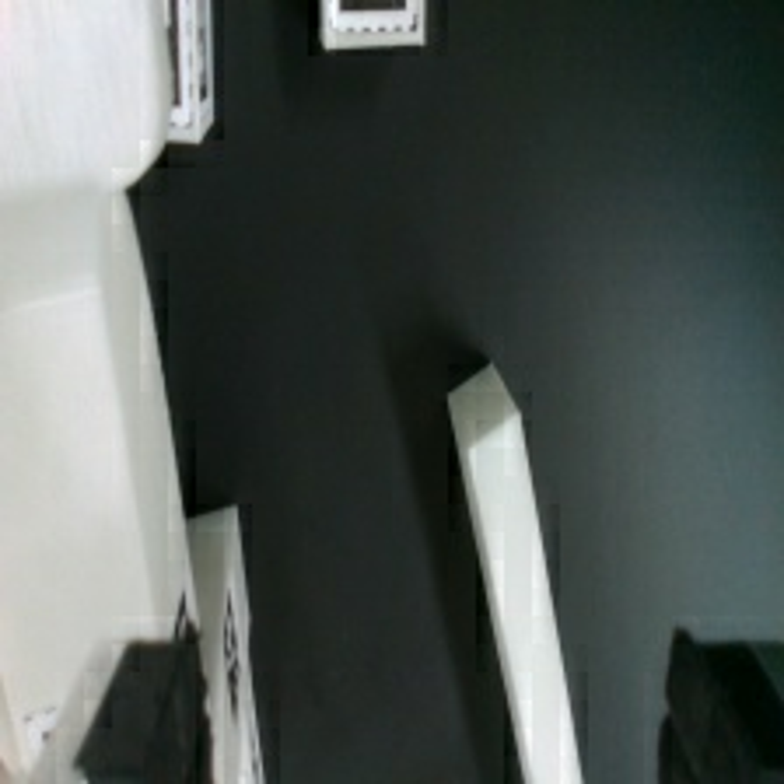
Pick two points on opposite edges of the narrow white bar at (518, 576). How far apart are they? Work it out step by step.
Actual span ≈ 2.5 cm
Edges: (483, 584), (548, 571)
Span in pixels = √((548 − 483)² + (584 − 571)²) = 66 px
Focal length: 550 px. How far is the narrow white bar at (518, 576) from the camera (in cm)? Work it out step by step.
Distance from the camera = focal length × actual span / span in pixels = 550 × 2.5 / 66 = 20.8 cm
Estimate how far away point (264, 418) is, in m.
0.216
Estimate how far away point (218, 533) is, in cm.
21.0
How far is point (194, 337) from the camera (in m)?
0.205
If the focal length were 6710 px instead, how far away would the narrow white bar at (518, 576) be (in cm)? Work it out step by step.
Distance from the camera = focal length × actual span / span in pixels = 6710 × 2.5 / 66 = 254.2 cm
